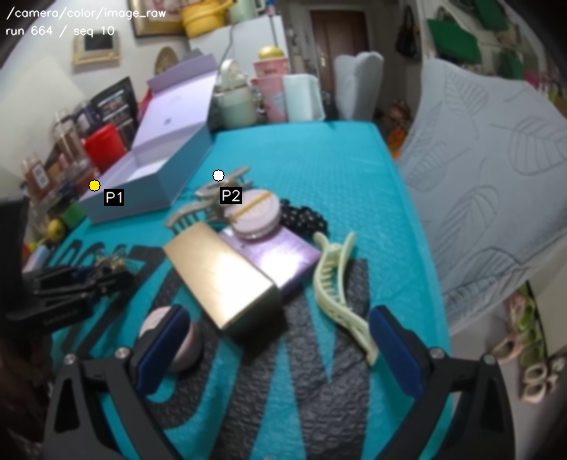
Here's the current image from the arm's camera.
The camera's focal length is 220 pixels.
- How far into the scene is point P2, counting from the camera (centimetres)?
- The camera is 31.9 centimetres from point P2.
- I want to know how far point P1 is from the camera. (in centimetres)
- Approximately 31.6 centimetres.
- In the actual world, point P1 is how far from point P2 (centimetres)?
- It comes to 28.1 centimetres.
